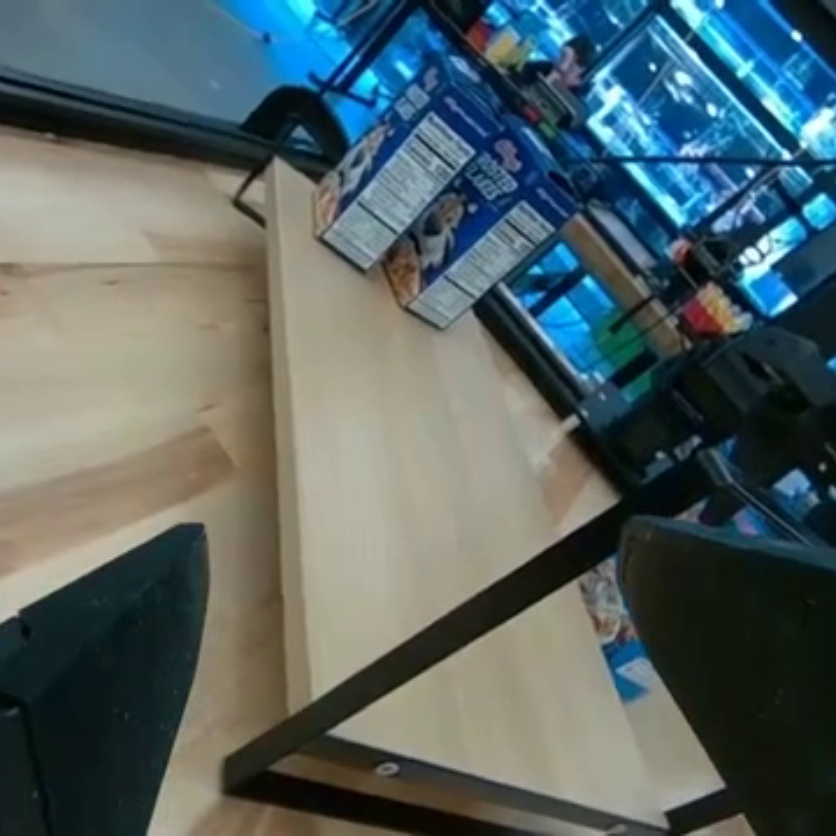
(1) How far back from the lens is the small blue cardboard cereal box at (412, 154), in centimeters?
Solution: 43.8
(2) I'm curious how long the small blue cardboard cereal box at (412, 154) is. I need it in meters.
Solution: 0.129
